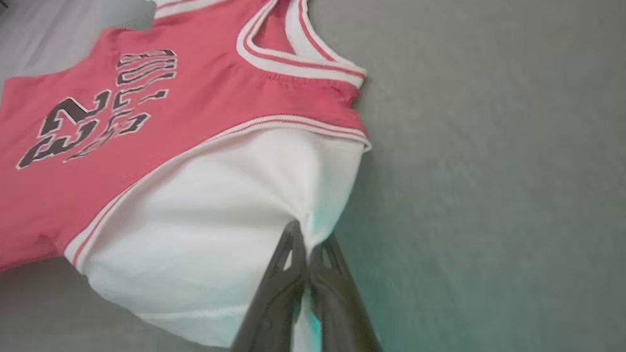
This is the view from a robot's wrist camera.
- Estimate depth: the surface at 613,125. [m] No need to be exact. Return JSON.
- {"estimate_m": 0.17}
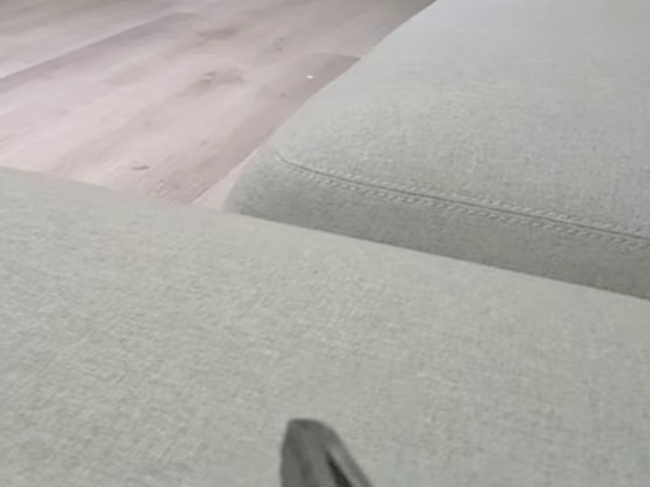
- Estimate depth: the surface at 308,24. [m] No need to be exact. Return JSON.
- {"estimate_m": 2.86}
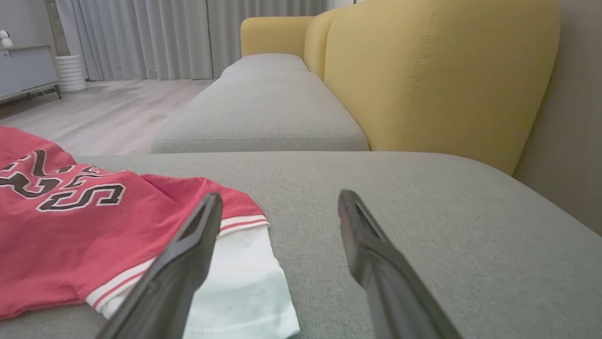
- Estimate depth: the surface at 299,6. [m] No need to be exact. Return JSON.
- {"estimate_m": 3.53}
